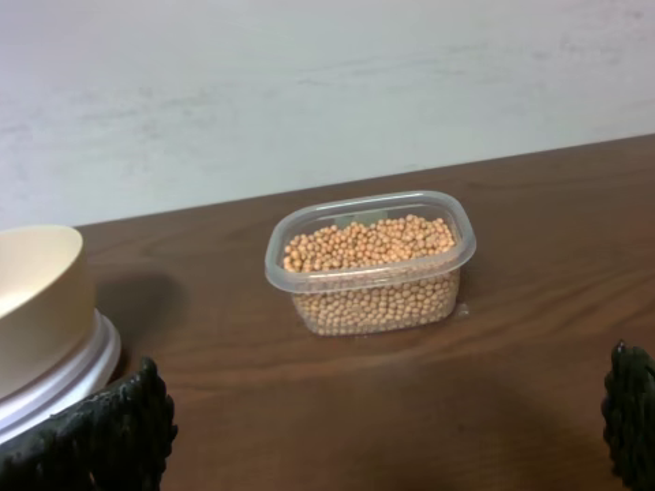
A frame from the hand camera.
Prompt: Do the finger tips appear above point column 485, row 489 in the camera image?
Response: yep

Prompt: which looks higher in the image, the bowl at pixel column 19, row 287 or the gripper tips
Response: the bowl at pixel column 19, row 287

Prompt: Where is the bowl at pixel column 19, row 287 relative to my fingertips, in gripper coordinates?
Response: 0.305 metres to the left, 0.117 metres down, 0.248 metres forward

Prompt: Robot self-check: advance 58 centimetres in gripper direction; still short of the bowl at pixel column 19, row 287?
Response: nope

